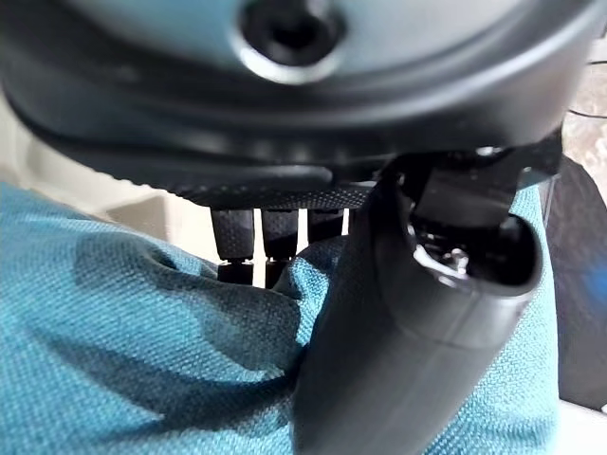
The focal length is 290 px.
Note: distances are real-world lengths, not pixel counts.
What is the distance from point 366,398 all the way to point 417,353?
21 millimetres

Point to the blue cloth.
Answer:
(124,360)

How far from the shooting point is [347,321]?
76mm

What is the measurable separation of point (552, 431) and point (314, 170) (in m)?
0.121

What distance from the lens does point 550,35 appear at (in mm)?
42

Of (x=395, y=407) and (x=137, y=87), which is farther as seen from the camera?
(x=395, y=407)

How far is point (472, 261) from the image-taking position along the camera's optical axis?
64 millimetres

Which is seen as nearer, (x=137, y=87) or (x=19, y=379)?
(x=137, y=87)

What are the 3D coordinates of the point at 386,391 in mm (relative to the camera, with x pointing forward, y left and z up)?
(72, -17, -39)

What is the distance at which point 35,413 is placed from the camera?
2.99 inches

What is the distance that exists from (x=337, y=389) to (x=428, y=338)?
33 millimetres

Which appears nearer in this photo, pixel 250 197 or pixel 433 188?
pixel 433 188

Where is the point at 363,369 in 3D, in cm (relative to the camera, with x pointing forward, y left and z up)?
(7.4, -1.2, -3.3)

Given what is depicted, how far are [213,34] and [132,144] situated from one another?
2.8cm

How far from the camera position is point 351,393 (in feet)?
0.255

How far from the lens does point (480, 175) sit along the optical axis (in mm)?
65

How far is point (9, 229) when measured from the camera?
9.3cm

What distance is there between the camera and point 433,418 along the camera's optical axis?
75 mm
